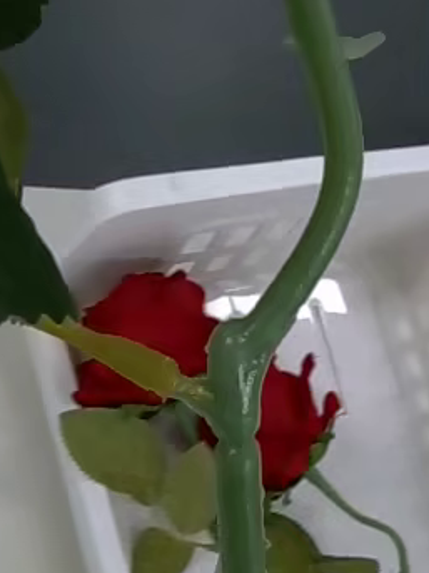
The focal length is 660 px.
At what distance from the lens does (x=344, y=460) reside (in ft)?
1.36

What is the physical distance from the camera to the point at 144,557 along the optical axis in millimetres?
344

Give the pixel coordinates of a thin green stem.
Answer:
[249, 498]

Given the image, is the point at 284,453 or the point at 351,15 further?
the point at 351,15

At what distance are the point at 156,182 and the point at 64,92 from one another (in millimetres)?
1025

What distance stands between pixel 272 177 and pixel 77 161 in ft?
3.14

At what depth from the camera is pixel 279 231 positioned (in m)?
0.36

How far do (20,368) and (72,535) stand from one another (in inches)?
3.82

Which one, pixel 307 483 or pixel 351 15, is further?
pixel 351 15

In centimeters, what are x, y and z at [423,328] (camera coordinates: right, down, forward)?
(14.2, 2.8, 43.9)

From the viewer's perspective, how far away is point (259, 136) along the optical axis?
4.464 feet

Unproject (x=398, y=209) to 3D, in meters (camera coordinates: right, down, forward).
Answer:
(0.107, -0.044, 0.383)

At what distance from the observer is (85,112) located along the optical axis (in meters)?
1.25

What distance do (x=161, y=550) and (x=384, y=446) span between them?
0.548 feet

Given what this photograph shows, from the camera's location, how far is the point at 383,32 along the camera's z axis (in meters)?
1.55

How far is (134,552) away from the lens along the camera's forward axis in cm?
34.9

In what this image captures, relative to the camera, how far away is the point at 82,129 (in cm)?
123.5

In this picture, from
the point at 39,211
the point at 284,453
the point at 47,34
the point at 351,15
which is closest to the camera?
the point at 284,453
